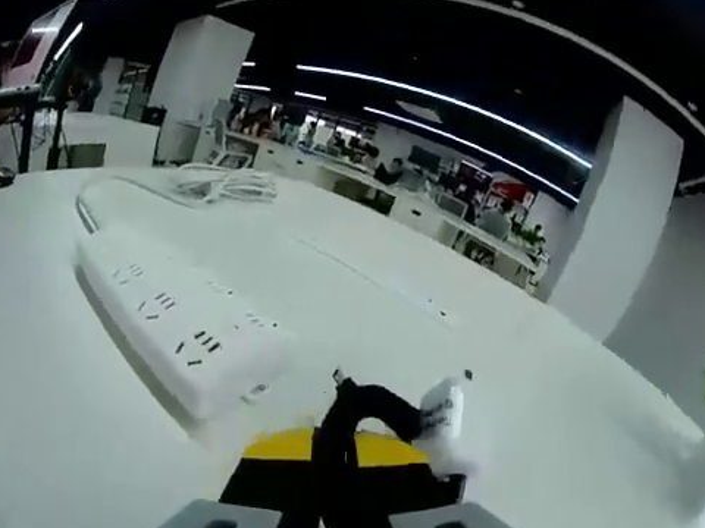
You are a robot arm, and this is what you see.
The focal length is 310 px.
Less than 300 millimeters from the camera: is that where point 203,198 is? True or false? false
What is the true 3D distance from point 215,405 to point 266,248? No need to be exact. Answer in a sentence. The real-world distance between point 215,405 and point 266,248 is approximately 270 millimeters.
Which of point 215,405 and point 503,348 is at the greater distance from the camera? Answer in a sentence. Of point 215,405 and point 503,348, the one sitting further away is point 503,348.
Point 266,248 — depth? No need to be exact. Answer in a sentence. The estimated depth of point 266,248 from the camera is 393 millimeters.
